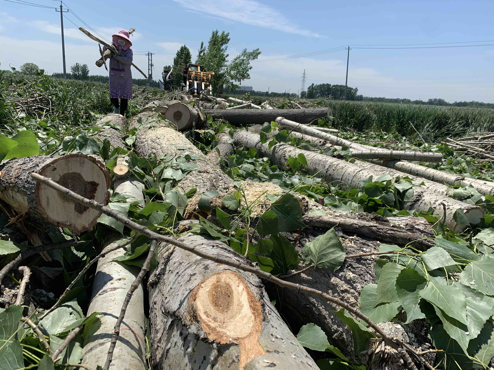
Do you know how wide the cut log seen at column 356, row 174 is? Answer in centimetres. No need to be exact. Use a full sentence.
The cut log seen at column 356, row 174 has a width of 19 cm.

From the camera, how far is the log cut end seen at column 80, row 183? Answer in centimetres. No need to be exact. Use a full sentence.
From the lens, the log cut end seen at column 80, row 183 is about 141 cm away.

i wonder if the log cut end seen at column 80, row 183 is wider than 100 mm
Yes

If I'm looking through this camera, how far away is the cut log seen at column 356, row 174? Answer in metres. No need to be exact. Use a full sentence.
The depth of the cut log seen at column 356, row 174 is 2.91 m.

